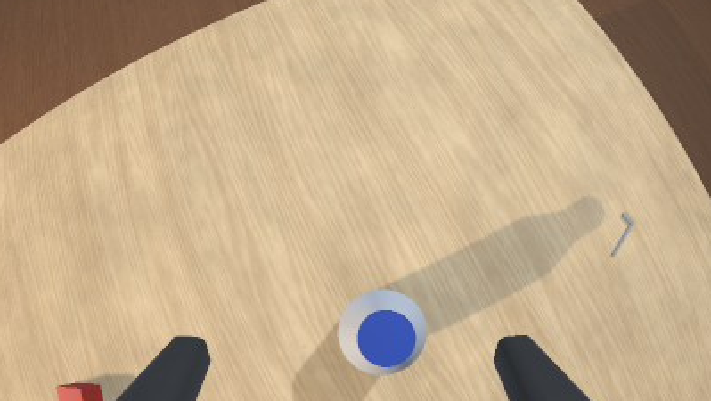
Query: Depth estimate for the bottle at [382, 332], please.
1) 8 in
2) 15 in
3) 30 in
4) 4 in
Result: 1) 8 in
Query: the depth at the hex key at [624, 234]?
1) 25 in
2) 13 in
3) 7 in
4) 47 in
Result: 2) 13 in
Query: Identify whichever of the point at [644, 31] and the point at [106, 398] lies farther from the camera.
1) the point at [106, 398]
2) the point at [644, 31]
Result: 2) the point at [644, 31]
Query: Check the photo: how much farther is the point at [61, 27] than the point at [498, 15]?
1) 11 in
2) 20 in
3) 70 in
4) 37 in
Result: 4) 37 in
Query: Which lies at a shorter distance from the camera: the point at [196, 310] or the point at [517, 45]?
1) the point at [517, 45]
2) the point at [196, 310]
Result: 2) the point at [196, 310]
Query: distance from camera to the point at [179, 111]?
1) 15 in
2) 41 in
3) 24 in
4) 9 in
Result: 1) 15 in
